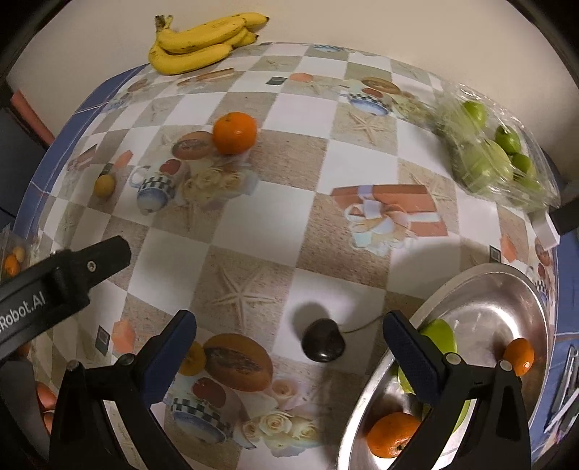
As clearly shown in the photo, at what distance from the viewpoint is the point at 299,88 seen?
8.31 inches

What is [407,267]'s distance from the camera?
14.8 centimetres

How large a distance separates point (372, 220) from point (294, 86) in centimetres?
18.8

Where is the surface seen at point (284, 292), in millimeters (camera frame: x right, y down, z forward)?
(-3, 30, 149)

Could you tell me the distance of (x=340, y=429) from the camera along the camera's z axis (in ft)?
0.38

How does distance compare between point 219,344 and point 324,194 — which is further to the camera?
point 324,194

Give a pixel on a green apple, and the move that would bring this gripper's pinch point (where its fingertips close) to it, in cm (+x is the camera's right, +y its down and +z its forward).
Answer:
(440,336), offset (9.4, 1.9, -2.2)

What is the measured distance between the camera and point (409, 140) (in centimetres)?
18.3

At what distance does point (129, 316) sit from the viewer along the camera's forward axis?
14.7cm

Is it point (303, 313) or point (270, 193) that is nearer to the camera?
point (303, 313)

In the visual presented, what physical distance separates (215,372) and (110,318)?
11.4 cm

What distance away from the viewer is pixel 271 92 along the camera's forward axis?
0.694ft

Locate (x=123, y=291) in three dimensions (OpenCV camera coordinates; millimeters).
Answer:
(-145, 38, 154)

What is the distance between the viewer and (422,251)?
15.1 cm

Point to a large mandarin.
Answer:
(393,434)

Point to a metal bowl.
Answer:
(507, 289)

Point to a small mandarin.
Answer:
(521,356)

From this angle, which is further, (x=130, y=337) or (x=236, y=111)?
(x=236, y=111)

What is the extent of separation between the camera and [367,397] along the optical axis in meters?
0.10

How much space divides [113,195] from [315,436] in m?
0.30

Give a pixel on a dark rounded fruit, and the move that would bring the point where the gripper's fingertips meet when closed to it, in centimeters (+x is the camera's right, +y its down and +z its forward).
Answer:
[323,340], offset (1.9, 1.7, -0.8)

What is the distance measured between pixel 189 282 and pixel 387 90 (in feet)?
1.01
